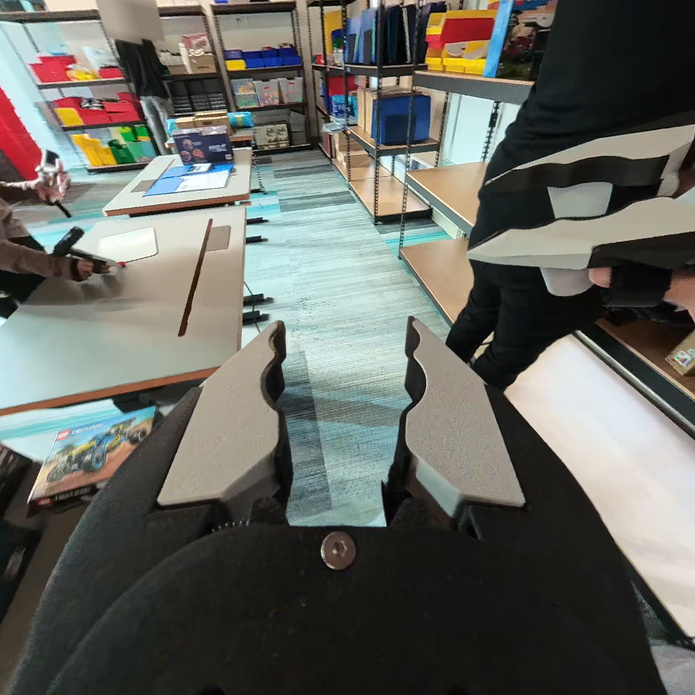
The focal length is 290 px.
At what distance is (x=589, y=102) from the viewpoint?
16.97 inches

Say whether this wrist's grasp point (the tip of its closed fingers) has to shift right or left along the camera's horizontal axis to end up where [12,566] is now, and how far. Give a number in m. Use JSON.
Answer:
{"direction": "left", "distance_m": 0.553}

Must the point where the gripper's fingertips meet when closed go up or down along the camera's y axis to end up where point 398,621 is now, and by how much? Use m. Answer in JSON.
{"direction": "down", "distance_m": 0.054}

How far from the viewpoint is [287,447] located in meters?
0.08

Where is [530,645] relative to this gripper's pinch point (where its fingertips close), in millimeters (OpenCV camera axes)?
(26, 55, -113)

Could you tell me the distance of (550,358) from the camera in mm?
1552

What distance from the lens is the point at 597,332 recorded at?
89.6 cm

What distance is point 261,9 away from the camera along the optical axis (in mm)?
4229

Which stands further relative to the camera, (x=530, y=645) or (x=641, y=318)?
(x=641, y=318)

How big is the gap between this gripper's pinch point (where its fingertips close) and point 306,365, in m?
1.58

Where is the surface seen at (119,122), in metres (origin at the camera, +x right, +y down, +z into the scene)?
(-3.568, -3.512, 4.559)

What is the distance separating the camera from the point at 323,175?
4.33 m

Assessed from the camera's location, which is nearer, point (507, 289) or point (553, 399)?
point (507, 289)

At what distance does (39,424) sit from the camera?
152.3 cm

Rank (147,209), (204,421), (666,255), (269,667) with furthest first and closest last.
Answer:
(147,209) > (666,255) > (204,421) > (269,667)

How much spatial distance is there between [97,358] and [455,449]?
1044 mm

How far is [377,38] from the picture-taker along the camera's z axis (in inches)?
85.88

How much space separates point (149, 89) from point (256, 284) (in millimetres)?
3895

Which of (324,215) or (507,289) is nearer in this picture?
(507,289)

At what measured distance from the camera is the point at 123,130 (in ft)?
15.22

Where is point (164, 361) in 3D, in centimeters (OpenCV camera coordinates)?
(-50.3, 3.8, 79.9)

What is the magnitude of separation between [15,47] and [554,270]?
24.354ft

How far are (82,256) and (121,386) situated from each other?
26.39 inches

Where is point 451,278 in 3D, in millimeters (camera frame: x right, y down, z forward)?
(752, -503, 2116)

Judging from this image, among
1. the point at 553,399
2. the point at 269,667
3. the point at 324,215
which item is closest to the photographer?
the point at 269,667

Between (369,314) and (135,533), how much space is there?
1.99 meters

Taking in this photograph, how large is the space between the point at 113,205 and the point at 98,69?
4846 millimetres
